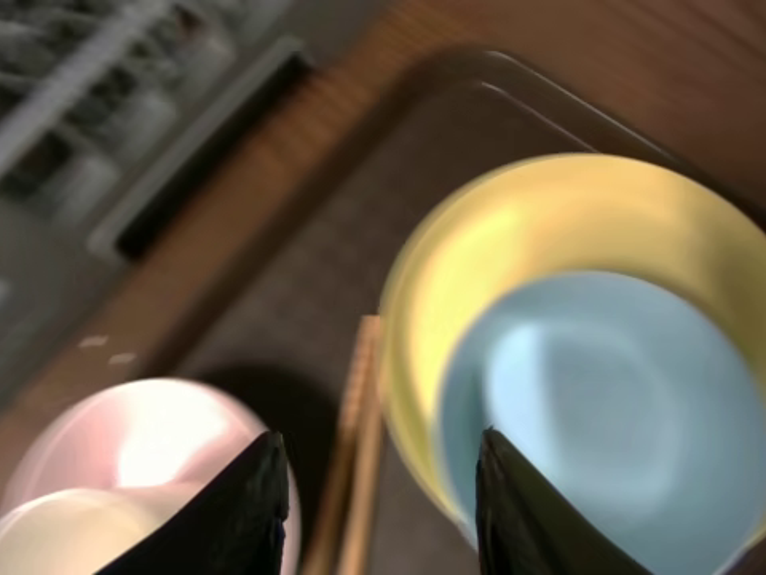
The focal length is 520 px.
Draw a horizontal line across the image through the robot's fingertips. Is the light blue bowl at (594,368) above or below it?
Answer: above
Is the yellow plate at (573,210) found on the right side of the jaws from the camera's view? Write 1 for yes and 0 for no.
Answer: 1
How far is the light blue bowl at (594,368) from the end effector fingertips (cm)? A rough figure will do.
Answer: ~17 centimeters
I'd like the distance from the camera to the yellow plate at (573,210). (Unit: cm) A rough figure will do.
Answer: ~26 centimeters
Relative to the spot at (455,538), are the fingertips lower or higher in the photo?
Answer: higher
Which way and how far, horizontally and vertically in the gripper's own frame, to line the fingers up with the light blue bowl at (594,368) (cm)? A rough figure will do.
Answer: right by 10 centimeters and down by 6 centimeters
